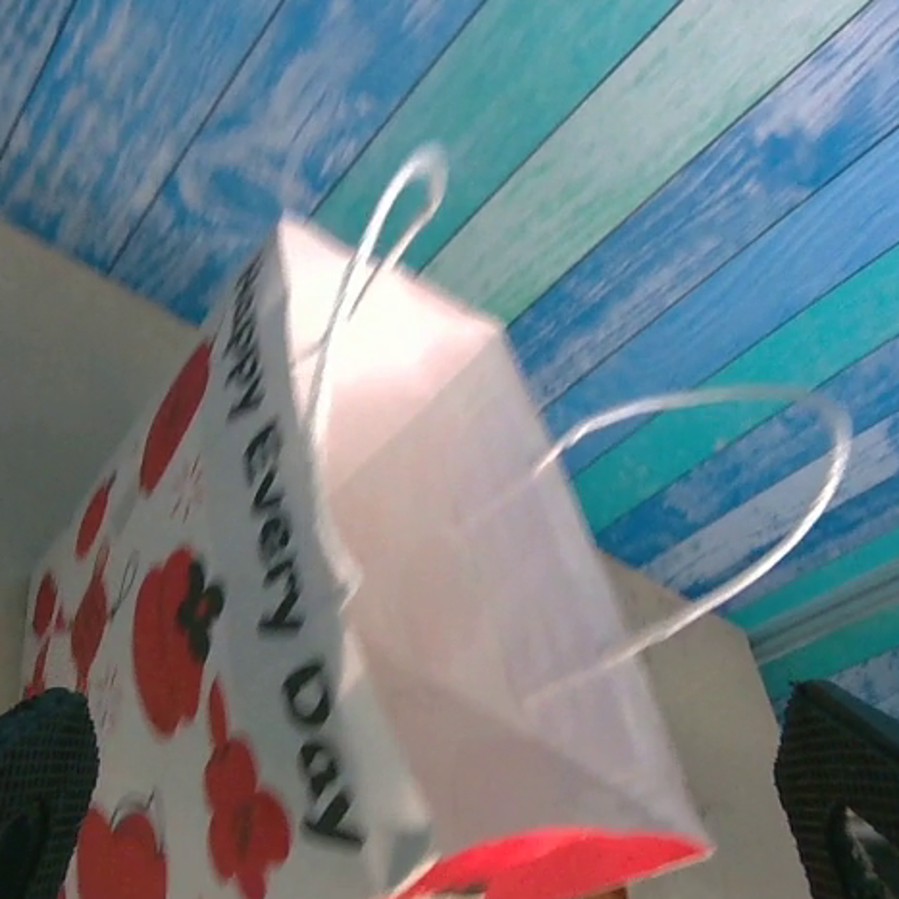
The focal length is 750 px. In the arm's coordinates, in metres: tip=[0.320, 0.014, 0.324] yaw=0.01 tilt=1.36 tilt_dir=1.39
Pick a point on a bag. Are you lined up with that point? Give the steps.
Bag: at (389, 578)
Where the gripper would land if lowered straight down: below the image
Gap right in the image ≈ 0.108 m
Gap up in the image ≈ 0.171 m
Image right, in the arm's axes = (cos(yaw), sin(yaw)) = (cos(0.01), sin(0.01)) = (1.000, 0.010)
Image up, in the arm's axes = (-sin(yaw), cos(yaw)) = (-0.010, 1.000)
Move = gap right × image right + gap up × image up = 0.108 × (1.000, 0.010) + 0.171 × (-0.010, 1.000) = (0.106, 0.172) m
New position = tip + move = (0.320, 0.014) + (0.106, 0.172) = (0.426, 0.186) m
Distance to move = √(0.106² + 0.172²) = 0.202 m
Lined up (within 0.02 m)? 0.202 ≥ 0.02, so no
